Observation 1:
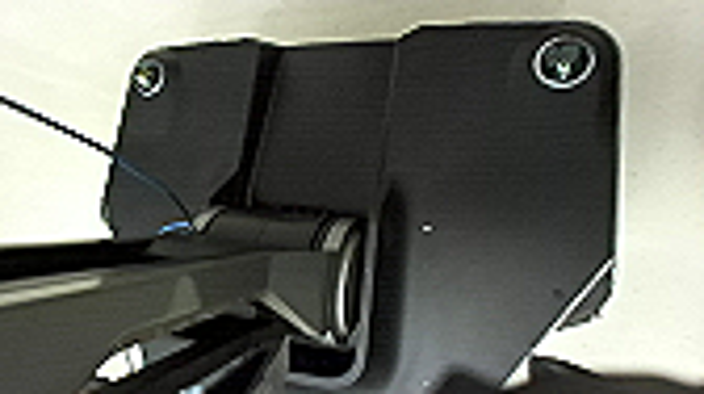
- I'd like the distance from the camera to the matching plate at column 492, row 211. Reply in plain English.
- It's 388 mm away.
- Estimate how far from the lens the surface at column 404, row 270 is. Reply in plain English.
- Depth: 394 mm.
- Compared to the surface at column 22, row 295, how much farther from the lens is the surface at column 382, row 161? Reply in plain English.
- Around 280 mm, I think.
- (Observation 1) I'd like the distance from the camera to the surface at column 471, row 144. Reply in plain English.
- Its depth is about 402 mm.
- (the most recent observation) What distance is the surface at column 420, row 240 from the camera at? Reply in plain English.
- I'd estimate 396 mm.
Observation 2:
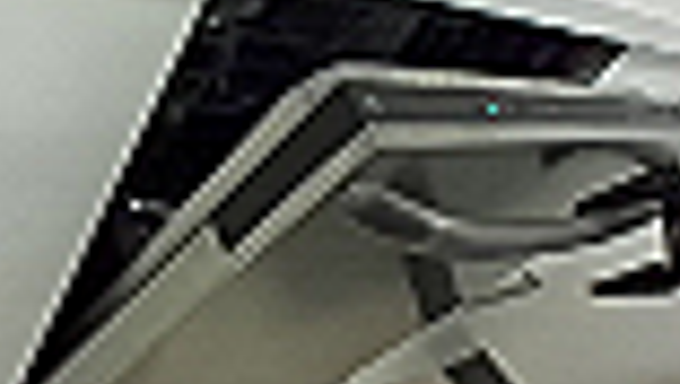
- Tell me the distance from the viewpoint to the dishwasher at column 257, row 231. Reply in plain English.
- Its depth is about 536 mm.
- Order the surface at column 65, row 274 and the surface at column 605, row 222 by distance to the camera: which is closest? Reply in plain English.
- Should be the surface at column 65, row 274.
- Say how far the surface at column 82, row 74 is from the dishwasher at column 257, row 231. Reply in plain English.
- I get 157 mm.
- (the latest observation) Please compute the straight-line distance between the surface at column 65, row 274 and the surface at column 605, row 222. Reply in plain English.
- ~471 mm
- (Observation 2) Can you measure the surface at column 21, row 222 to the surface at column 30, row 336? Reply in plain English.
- roughly 156 mm
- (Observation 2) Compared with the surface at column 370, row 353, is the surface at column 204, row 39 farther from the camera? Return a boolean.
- false
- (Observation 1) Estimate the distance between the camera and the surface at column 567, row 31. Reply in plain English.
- The camera is 388 mm from the surface at column 567, row 31.
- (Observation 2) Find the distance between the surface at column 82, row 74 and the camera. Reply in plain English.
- The camera is 461 mm from the surface at column 82, row 74.
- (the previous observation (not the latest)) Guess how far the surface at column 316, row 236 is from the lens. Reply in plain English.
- It's 348 mm away.
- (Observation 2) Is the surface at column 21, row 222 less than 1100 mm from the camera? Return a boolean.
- true
